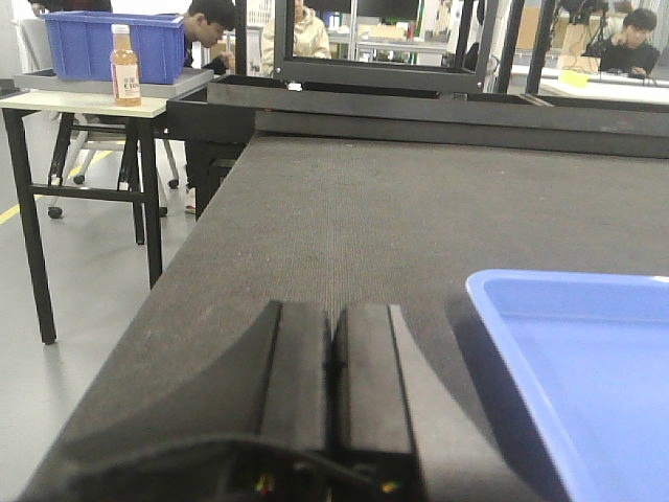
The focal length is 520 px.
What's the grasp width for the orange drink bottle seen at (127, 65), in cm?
~6.1 centimeters.
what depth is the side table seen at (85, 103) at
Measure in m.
~1.293 meters.
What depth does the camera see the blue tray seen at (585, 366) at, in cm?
~37.3 centimeters.
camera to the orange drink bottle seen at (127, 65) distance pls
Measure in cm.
~124.5 centimeters.
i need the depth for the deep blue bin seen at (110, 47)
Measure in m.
~1.310 meters.
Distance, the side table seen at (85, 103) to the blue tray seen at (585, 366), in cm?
~127.3 centimeters.
